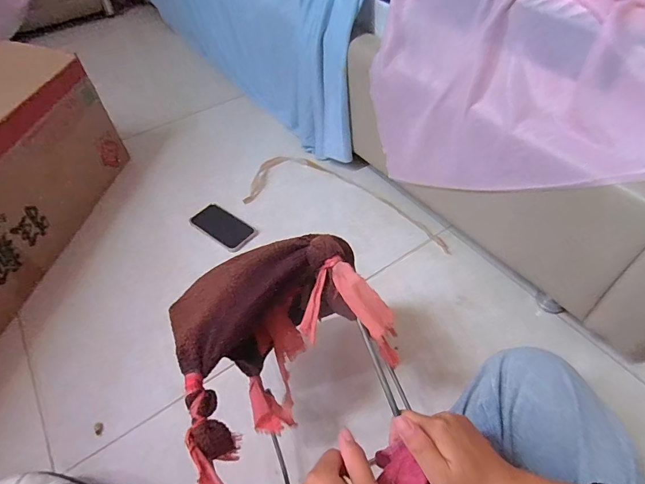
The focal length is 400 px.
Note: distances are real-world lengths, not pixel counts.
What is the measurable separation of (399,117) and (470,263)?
32.6 centimetres

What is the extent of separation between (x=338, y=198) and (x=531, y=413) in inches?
25.59

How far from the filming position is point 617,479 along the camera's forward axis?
0.376 metres

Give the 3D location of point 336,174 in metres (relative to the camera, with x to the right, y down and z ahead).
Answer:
(0.037, -0.171, 1.008)

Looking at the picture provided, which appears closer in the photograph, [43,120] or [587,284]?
[587,284]

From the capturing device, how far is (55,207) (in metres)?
0.878

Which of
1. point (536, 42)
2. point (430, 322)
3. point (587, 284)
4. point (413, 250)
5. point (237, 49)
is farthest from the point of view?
point (237, 49)

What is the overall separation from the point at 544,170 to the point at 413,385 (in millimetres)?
396

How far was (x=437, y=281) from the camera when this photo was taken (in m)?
0.805

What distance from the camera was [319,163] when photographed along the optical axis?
1042 mm

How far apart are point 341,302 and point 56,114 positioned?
0.811m

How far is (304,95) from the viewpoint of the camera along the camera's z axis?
0.959 m

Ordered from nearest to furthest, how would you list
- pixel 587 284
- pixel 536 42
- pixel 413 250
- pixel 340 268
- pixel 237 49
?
pixel 340 268
pixel 536 42
pixel 587 284
pixel 413 250
pixel 237 49

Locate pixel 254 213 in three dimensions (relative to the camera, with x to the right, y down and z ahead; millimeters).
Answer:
(-157, -67, 942)

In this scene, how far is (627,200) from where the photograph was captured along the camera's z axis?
0.484m

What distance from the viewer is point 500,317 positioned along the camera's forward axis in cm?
73.0

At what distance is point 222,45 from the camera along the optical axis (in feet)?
4.201

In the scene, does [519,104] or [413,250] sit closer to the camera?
[519,104]

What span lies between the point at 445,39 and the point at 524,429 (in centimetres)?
58.4

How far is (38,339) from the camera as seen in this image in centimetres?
75.6

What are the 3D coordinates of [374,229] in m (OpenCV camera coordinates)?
(0.121, -0.028, 0.909)

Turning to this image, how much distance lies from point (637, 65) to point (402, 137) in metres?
0.382

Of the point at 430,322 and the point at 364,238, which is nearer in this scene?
the point at 430,322
